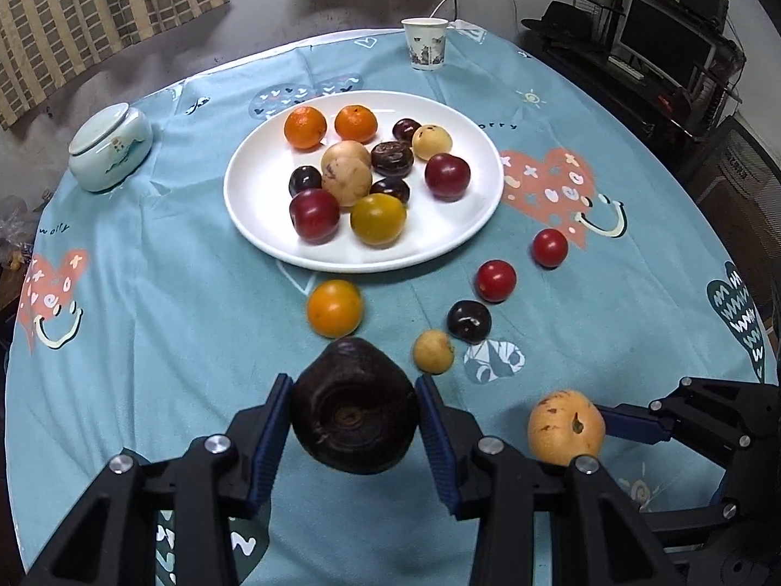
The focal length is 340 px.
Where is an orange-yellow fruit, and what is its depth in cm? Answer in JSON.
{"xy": [335, 308], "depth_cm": 21.5}
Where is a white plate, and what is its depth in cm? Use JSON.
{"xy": [266, 206], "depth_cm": 29.1}
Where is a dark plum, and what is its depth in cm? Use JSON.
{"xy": [469, 322], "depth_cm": 21.4}
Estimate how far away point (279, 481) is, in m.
0.186
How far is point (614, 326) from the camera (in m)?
0.217
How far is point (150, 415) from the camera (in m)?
0.206
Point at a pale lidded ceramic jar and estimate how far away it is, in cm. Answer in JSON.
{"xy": [110, 147], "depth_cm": 31.7}
